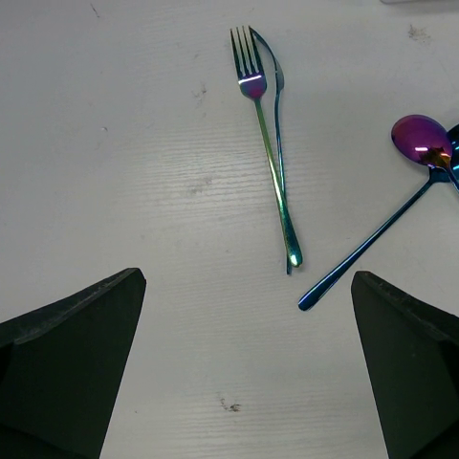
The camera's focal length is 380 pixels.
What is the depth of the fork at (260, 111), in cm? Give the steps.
Real span: about 21.8 cm
Edges: (238, 28), (300, 264)
Span in the image = sqrt((300 - 238)^2 + (264 - 28)^2) = 244 px
Distance from the camera = focal length * real span / span in the image = 380 * 21.8 / 244 = 34.0 cm
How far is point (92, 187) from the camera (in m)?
0.334
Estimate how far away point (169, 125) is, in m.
0.333
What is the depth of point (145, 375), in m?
0.318
